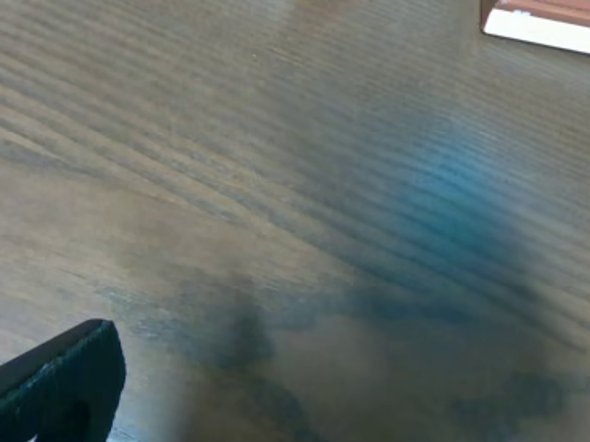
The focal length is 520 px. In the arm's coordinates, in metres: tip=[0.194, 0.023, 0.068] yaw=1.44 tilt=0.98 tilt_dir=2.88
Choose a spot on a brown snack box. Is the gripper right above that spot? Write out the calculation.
Brown snack box: at (563, 2)
Going straight down, the gripper lands at: (301, 393)
Error right in the picture ≈ 0.106 m
Error up in the picture ≈ 0.165 m
Picture right, in the arm's axes = (cos(yaw), sin(yaw)) = (cos(1.44), sin(1.44)) = (0.130, 0.991)
Picture up, in the arm's axes = (-sin(yaw), cos(yaw)) = (-0.991, 0.130)
Move = error right × picture right + error up × picture up = 0.106 × (0.130, 0.991) + 0.165 × (-0.991, 0.130) = (-0.150, 0.126) m
Target = tip + move = (0.194, 0.023) + (-0.150, 0.126) = (0.044, 0.149) m
Distance to move = √((-0.150)² + 0.126²) = 0.196 m
Lined up (within 0.02 m)? 0.196 ≥ 0.02, so no
